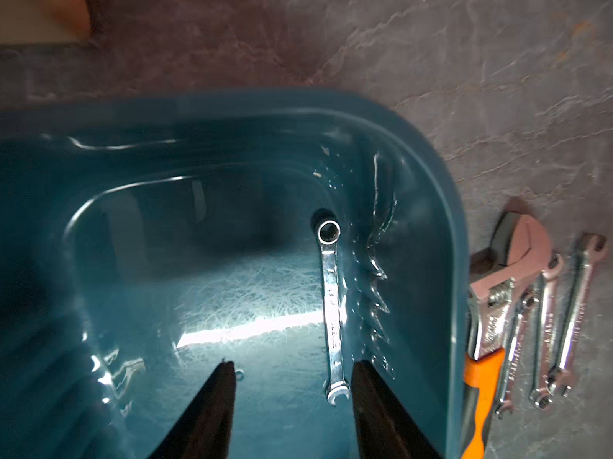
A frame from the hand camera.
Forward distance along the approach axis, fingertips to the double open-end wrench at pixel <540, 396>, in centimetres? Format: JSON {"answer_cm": 6.2}
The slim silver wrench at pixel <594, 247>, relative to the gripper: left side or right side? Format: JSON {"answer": "right"}
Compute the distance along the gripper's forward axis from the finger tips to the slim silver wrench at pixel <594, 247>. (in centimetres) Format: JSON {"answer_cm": 8.8}
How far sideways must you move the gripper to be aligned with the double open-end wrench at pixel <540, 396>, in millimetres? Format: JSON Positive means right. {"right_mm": 193}
